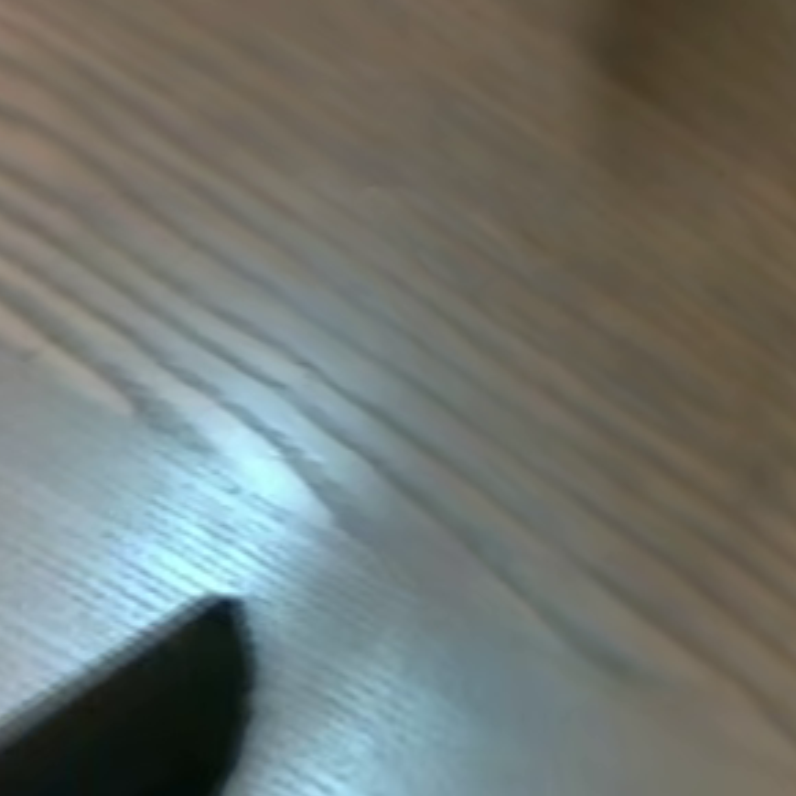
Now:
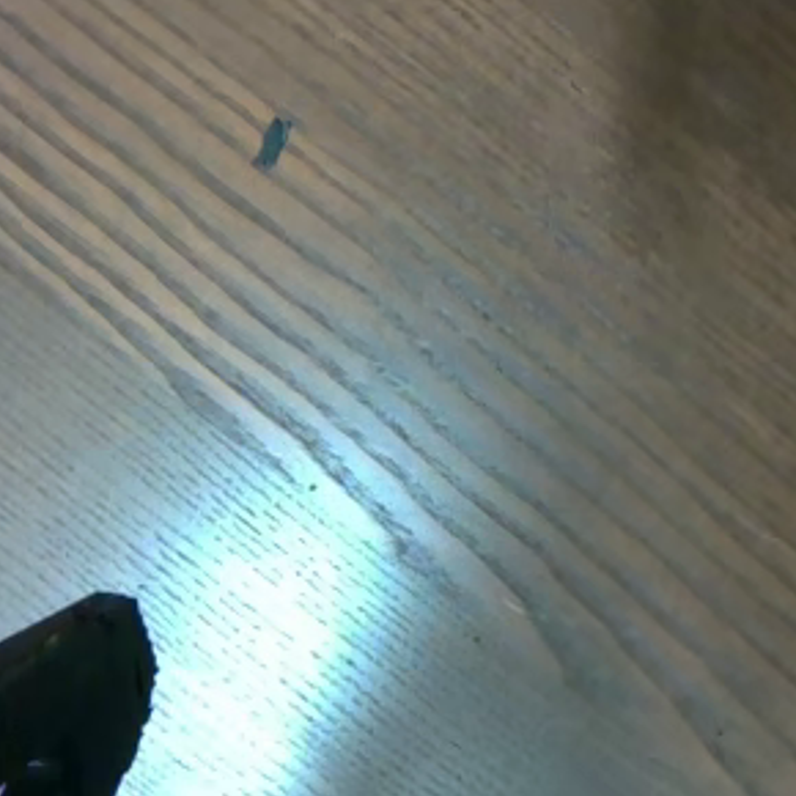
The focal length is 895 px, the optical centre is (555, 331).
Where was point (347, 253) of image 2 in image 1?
[23, 97]
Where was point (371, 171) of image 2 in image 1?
[33, 1]
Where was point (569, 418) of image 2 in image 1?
[295, 248]
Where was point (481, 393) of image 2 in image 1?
[197, 233]
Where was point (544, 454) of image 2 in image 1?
[275, 289]
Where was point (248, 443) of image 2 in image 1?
out of view
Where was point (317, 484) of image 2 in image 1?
[38, 353]
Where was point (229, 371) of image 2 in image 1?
out of view
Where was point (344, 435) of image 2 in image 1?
[57, 296]
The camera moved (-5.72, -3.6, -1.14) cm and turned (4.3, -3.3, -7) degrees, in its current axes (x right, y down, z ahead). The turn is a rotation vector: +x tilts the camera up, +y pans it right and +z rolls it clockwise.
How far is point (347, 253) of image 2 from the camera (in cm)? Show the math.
Match in image 1: (23, 97)
Lens distortion: small
Without the rotation = (23, 97) rotated by (-4.3, 3.3, 7) degrees = (126, 117)
Disparity in x = 126 − 347 = -221 px
Pixels from centre = 126 − 555 = -429 px
Depth = (focal length × move right − pixels from centre × move ahead) ÷ disparity = (895 × (-5.72) − (-429) × (-1.14)) ÷ (-221) = (-5119.4 − 489.06) ÷ (-221) = -5608.46 ÷ (-221) = 25.4 cm
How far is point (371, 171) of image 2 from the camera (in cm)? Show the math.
Match in image 1: (33, 1)
Lens distortion: small
Without the rotation = (33, 1) rotated by (-4.3, 3.3, 7) degrees = (149, 30)
Disparity in x = 149 − 371 = -222 px
Pixels from centre = 149 − 555 = -406 px
Depth = (focal length × move right − pixels from centre × move ahead) ÷ disparity = (895 × (-5.72) − (-406) × (-1.14)) ÷ (-222) = (-5119.4 − 462.84) ÷ (-222) = -5582.24 ÷ (-222) = 25.1 cm
